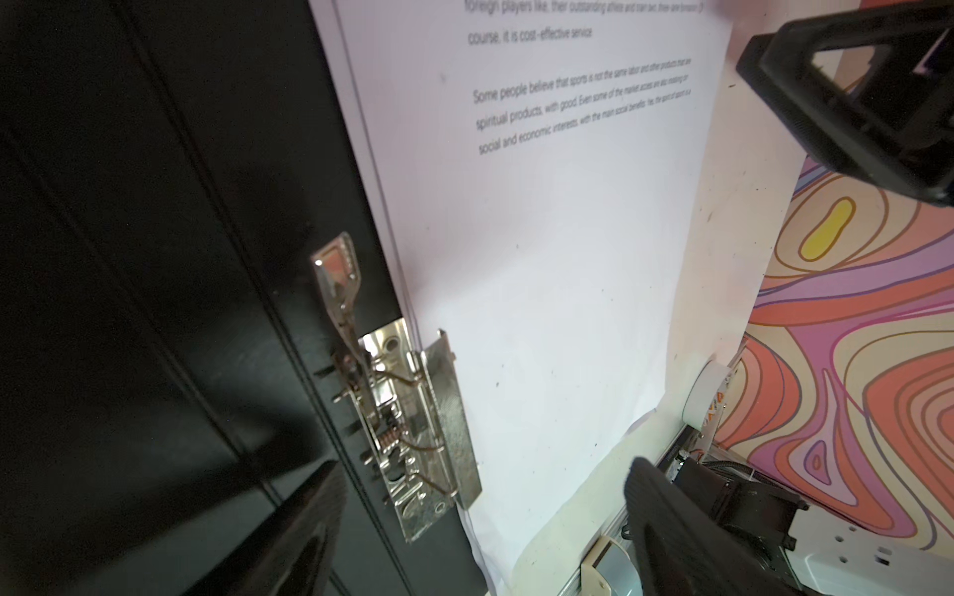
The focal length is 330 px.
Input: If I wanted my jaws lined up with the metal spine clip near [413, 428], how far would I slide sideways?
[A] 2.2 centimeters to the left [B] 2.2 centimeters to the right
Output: A
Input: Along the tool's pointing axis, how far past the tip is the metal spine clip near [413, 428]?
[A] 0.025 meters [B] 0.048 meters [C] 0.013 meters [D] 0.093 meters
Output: A
